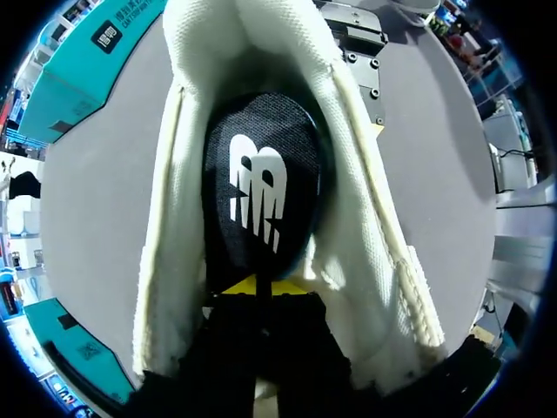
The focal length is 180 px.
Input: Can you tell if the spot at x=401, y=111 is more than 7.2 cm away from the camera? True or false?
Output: true
